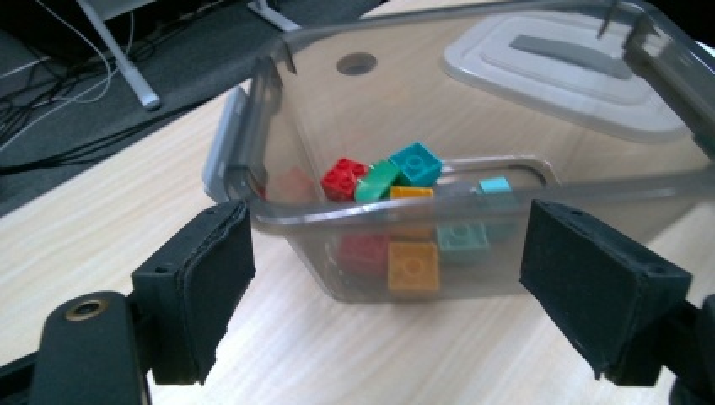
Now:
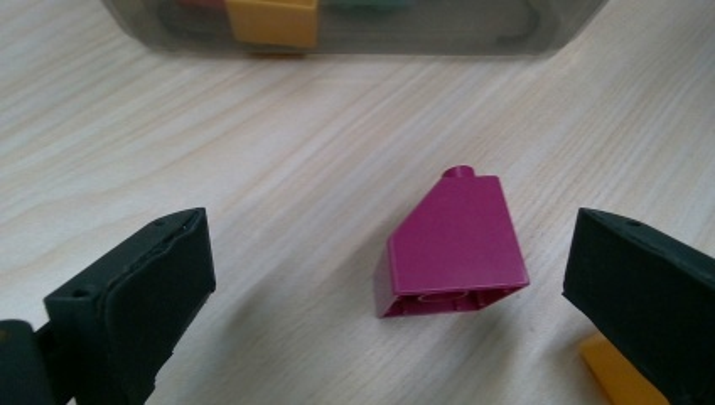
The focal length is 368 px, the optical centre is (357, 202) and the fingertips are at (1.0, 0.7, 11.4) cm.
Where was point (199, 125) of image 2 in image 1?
[375, 354]
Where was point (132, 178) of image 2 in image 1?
[345, 393]
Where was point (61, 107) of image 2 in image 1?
[298, 343]
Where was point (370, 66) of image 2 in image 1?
[469, 301]
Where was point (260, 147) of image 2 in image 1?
[412, 368]
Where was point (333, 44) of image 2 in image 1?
[446, 294]
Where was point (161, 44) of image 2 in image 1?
[343, 295]
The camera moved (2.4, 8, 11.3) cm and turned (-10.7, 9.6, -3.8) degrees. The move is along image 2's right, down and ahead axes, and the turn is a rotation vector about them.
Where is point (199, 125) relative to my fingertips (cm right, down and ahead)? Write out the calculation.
In image 1: (375, 354)
Lens distortion: small
Corrected for the turn = (375, 354) rotated by (10.7, -9.6, 3.8) degrees = (306, 278)
Disparity in y = 278 - 125 = 153 px
Pixels from centre = 278 - 202 = 76 px
Depth = (focal length * move down - pixels from centre * move ahead) / disparity = (368 * 8 - 76 * 11.3) / 153 = (2944 - 858.8) / 153 = 2085.2 / 153 = 13.6 cm
Right of the camera = (x - centre x) * depth / focal length = (199 - 357) * 13.6 / 368 = -5.8 cm
Down from the camera = (y - centre y) * depth / focal length = (125 - 202) * 13.6 / 368 = -2.8 cm
From the fingertips = (right, down, depth) - fingertips = (-5.8, -2.8, 13.6) - (1.0, 0.7, 11.4) = (-6.8, -3.5, 2.2) cm
Between the fingers? no
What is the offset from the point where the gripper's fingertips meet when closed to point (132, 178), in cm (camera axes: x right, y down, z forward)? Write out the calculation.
In image 1: (345, 393)
Lens distortion: small
Corrected for the turn = (345, 393) rotated by (10.7, -9.6, 3.8) degrees = (276, 312)
Disparity in x = 276 - 132 = 144 px
Pixels from centre = 276 - 357 = -81 px
Depth = (focal length * move right - pixels from centre * move ahead) / disparity = (368 * 2.4 - (-81) * 11.3) / 144 = (883.2 - (-915.3)) / 144 = 1798.5 / 144 = 12.5 cm
Right of the camera = (x - centre x) * depth / focal length = (132 - 357) * 12.5 / 368 = -7.6 cm
Down from the camera = (y - centre y) * depth / focal length = (178 - 202) * 12.5 / 368 = -0.8 cm
From the fingertips = (right, down, depth) - fingertips = (-7.6, -0.8, 12.5) - (1.0, 0.7, 11.4) = (-8.6, -1.5, 1.1) cm
Between the fingers? no
